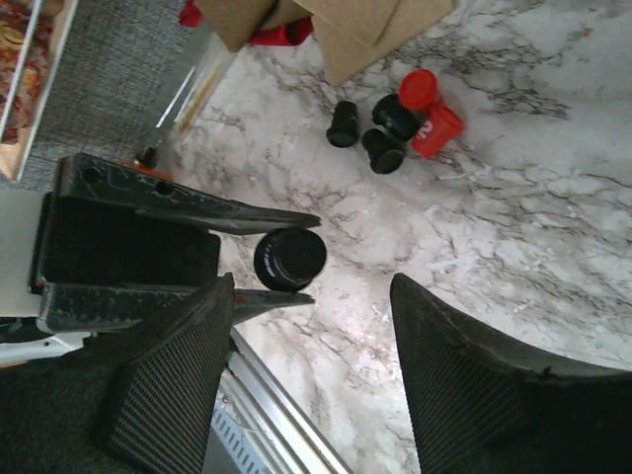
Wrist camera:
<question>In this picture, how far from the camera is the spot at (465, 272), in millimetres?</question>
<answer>343 mm or so.</answer>
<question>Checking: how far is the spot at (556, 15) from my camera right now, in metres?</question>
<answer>Depth: 0.321 m.</answer>
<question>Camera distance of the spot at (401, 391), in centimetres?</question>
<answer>The spot at (401, 391) sits about 36.7 cm away.</answer>
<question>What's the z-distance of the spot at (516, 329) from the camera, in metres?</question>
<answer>Roughly 0.313 m from the viewpoint.</answer>
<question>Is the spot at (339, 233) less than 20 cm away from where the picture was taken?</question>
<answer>nope</answer>
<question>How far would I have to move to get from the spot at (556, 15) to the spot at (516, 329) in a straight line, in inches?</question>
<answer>approx 10.4 in</answer>
